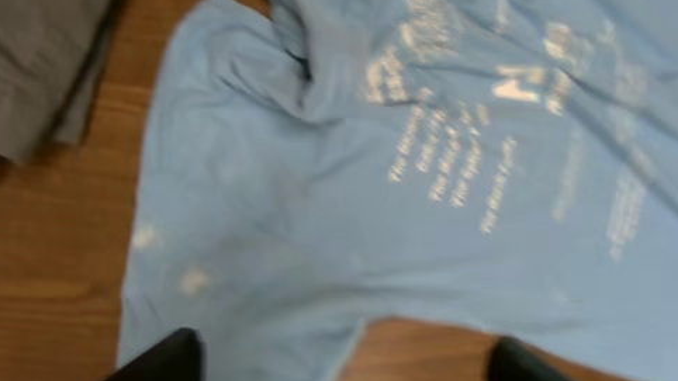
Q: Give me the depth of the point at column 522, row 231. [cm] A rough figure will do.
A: 40 centimetres.
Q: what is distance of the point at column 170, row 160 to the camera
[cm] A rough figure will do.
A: 37 centimetres.
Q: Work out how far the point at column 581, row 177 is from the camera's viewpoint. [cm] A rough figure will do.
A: 40 centimetres.
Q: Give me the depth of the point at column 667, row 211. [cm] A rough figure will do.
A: 41 centimetres.
